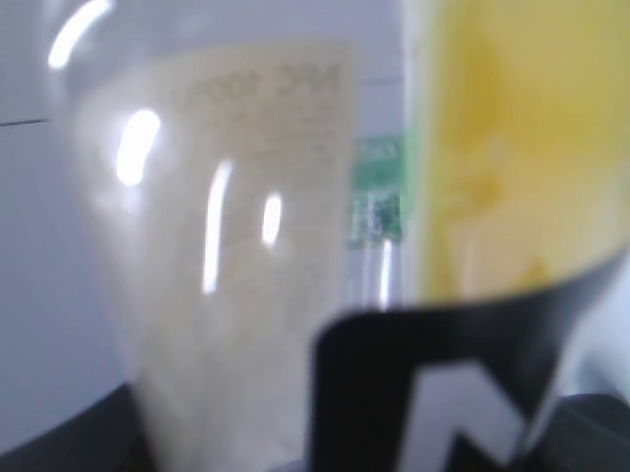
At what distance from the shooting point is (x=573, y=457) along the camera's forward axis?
0.207 feet

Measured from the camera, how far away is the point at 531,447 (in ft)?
0.22

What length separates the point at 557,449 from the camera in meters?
0.07

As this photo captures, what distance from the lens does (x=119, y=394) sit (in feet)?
0.27

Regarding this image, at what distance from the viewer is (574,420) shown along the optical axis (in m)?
0.07

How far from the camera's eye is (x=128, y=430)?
71 millimetres

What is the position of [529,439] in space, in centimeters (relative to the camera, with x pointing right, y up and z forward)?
(3.0, -3.1, 7.0)

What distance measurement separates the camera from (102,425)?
72mm

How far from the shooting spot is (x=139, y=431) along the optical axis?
0.07 metres

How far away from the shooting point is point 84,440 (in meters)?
0.07
